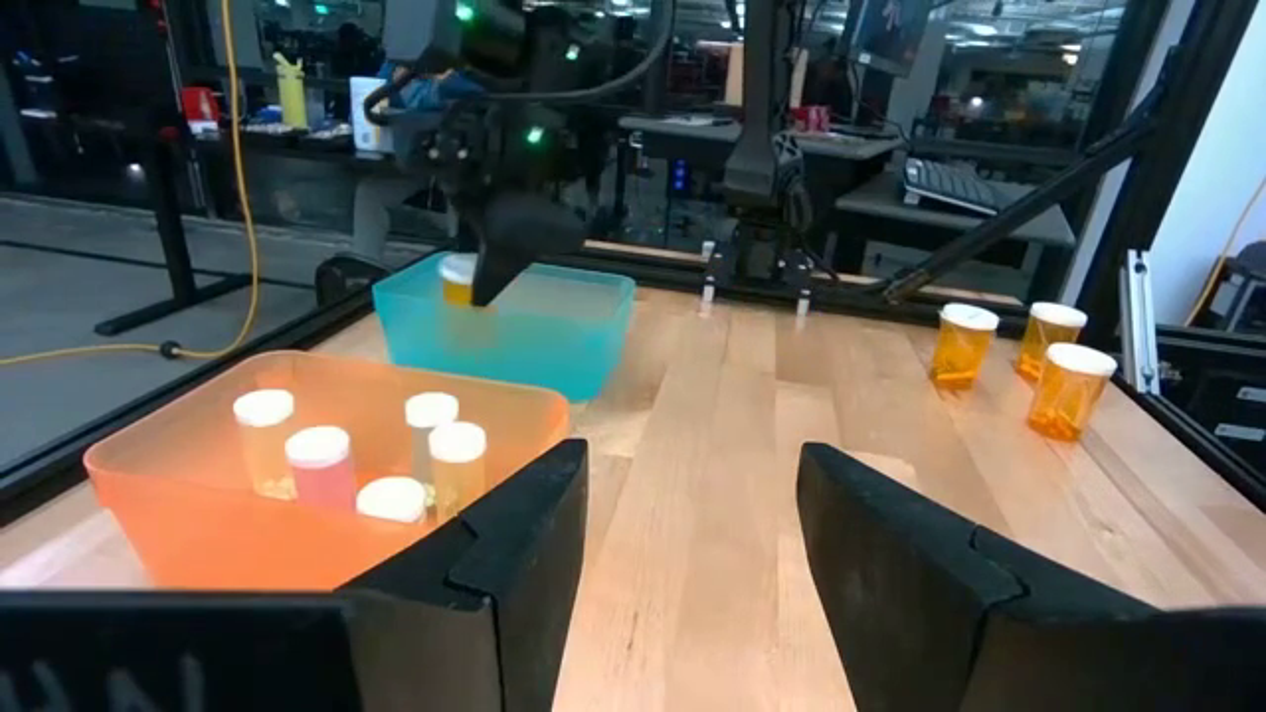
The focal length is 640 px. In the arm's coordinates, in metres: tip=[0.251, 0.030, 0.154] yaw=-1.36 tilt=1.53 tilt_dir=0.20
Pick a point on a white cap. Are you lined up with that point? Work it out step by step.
White cap: pixel (266, 406)
Where the gripper would land if lowered vertically: below the picture
Offset right in the picture ≈ -0.187 m
Offset up in the picture ≈ 0.195 m
Picture right, in the arm's axes = (cos(yaw), sin(yaw)) = (cos(-1.36), sin(-1.36)) = (0.209, -0.978)
Picture up, in the arm's axes = (-sin(yaw), cos(yaw)) = (0.978, 0.209)
Move = offset right × picture right + offset up × picture up = -0.187 × (0.209, -0.978) + 0.195 × (0.978, 0.209) = (0.152, 0.224) m
New position = tip + move = (0.251, 0.030) + (0.152, 0.224) = (0.403, 0.254) m
Length of the move = √(0.152² + 0.224²) = 0.271 m
Lined up (within 0.02 m)? 0.271 ≥ 0.02, so no
